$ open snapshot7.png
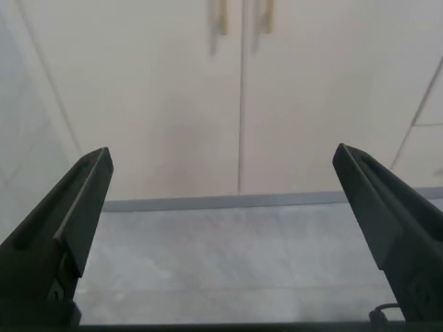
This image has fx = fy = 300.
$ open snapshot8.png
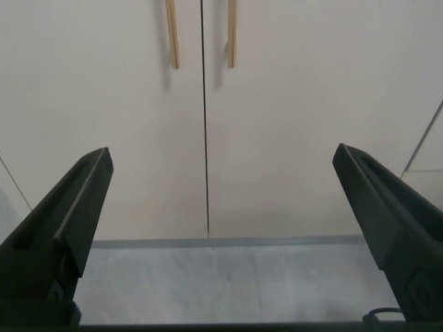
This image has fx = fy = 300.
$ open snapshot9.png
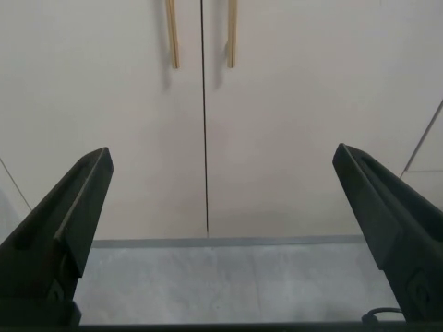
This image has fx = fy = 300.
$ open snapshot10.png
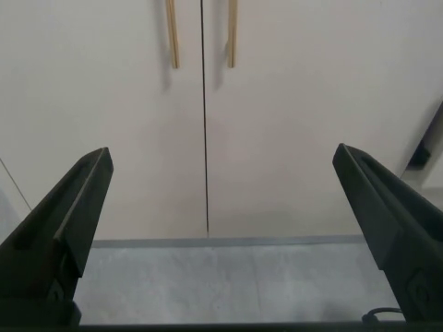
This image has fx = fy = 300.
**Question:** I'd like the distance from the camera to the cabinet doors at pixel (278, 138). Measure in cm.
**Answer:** The cabinet doors at pixel (278, 138) appear at a camera distance of 51 cm.

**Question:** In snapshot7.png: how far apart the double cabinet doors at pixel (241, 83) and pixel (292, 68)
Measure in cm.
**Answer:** Straight-line distance, the double cabinet doors at pixel (241, 83) to pixel (292, 68): 10 cm.

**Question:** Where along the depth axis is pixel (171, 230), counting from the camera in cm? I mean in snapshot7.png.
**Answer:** Seen from the camera, pixel (171, 230) lies at a depth of 84 cm.

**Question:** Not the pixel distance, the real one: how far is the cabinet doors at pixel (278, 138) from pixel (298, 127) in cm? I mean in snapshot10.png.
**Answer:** The cabinet doors at pixel (278, 138) and pixel (298, 127) sit about 4 cm from each other.

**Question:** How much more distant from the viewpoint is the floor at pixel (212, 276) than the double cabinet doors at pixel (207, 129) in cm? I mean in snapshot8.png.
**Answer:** From the viewpoint, the floor at pixel (212, 276) is farther than the double cabinet doors at pixel (207, 129) by approximately 25 cm.

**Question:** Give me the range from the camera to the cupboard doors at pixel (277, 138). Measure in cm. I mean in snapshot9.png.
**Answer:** Relative to the camera, the cupboard doors at pixel (277, 138) sit at a depth of 51 cm.

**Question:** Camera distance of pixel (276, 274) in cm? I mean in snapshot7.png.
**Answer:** The photo places pixel (276, 274) at a depth of 77 cm.

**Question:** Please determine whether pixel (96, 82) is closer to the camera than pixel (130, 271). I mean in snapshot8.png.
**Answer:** Yes.

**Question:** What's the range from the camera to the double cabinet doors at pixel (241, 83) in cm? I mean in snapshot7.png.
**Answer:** Judging by eye, the double cabinet doors at pixel (241, 83) are 60 cm from the camera.

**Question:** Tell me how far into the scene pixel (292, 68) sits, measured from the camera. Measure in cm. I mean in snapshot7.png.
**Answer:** Pixel (292, 68) is at a depth of 58 cm.

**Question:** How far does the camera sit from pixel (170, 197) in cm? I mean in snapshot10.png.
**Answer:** From the lens, pixel (170, 197) is about 59 cm away.

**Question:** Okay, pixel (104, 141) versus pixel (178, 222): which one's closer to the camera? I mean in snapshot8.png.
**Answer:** Between pixel (178, 222) and pixel (104, 141), the nearer to the camera turns out to be pixel (104, 141).

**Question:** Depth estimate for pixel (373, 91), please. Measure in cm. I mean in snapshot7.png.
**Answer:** The distance from the camera to pixel (373, 91) is 63 cm.

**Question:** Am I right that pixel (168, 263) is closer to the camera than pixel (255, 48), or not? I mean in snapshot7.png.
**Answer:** No.

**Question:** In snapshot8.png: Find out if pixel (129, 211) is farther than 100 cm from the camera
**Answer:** No.

